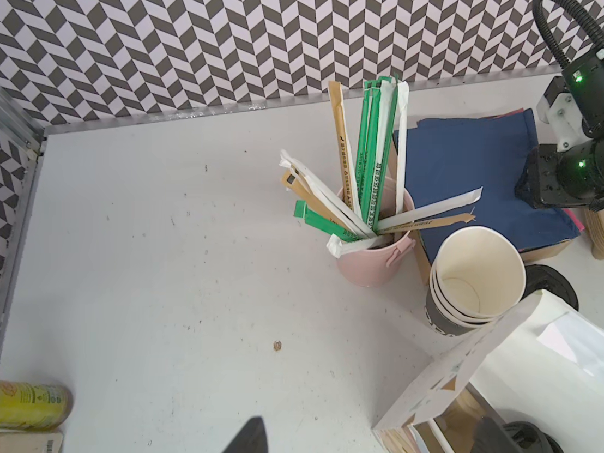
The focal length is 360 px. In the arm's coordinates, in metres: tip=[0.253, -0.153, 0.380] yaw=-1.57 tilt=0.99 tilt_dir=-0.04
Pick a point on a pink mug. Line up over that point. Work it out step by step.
Pink mug: at (367, 266)
Going straight down, the gripper lands at: (332, 442)
Offset right in the picture: about 0.037 m
Offset up in the picture: about 0.170 m
Picture right, in the arm's axes = (cos(yaw), sin(yaw)) = (cos(-1.57), sin(-1.57)) = (0.001, -1.000)
Picture up, in the arm's axes = (-sin(yaw), cos(yaw)) = (1.000, 0.001)
Move = offset right * picture right + offset up * picture up = 0.037 * (0.001, -1.000) + 0.170 * (1.000, 0.001) = (0.170, -0.037) m
New position = tip + move = (0.253, -0.153) + (0.170, -0.037) = (0.423, -0.190) m
Length of the move = sqrt(0.170^2 + (-0.037)^2) = 0.174 m
Lined up before the move (within 0.02 m)? 0.174 >= 0.02, so no
